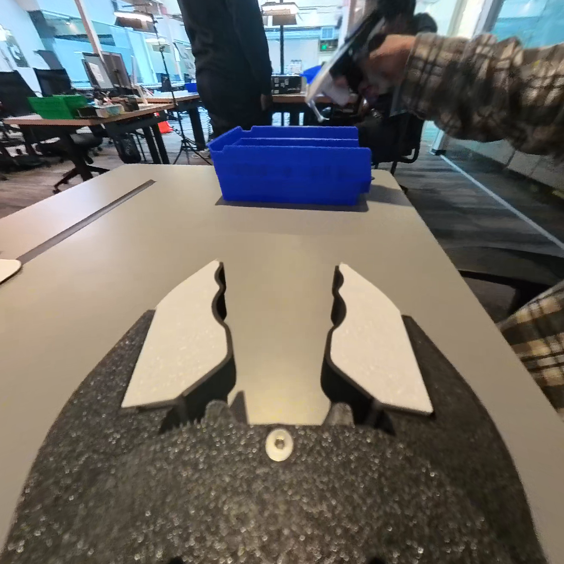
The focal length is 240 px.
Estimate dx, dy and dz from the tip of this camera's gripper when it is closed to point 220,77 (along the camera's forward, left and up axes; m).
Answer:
(0.976, 0.292, 0.959)

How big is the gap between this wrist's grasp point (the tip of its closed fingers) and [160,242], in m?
0.296

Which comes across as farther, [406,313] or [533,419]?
[406,313]

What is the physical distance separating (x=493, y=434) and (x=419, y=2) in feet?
19.405

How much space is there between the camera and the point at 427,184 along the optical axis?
262.2 centimetres

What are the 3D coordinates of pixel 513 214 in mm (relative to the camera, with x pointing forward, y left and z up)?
(2038, -1995, 581)

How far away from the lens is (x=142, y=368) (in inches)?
2.68

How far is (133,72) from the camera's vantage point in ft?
7.629

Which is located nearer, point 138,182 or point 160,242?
point 160,242

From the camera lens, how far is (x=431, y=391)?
64 millimetres

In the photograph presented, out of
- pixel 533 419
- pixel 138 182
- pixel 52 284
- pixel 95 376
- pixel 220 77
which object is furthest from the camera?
pixel 220 77

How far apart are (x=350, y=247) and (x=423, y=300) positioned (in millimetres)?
125

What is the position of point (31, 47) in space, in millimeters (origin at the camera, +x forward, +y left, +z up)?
(4814, 5089, 4766)

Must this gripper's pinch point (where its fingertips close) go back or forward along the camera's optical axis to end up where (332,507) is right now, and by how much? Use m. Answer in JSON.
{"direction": "back", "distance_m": 0.102}

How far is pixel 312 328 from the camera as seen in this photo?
236 mm

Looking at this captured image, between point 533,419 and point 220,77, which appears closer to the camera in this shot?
point 533,419

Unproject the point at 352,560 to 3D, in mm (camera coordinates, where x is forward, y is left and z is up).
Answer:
(36, -11, -43)

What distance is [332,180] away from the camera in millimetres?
423

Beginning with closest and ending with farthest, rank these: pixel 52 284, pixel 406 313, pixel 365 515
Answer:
pixel 365 515, pixel 406 313, pixel 52 284

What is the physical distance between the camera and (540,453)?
0.155 meters

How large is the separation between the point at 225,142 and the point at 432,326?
0.500 m

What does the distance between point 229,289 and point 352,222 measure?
0.249 meters

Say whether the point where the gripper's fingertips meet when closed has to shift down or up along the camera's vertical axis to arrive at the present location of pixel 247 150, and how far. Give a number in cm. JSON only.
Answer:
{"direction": "up", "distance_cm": 21.5}

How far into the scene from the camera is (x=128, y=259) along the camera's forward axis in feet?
1.092

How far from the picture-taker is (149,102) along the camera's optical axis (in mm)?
2669

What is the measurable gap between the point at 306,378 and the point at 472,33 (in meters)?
4.652

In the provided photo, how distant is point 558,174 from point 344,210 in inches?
108.54
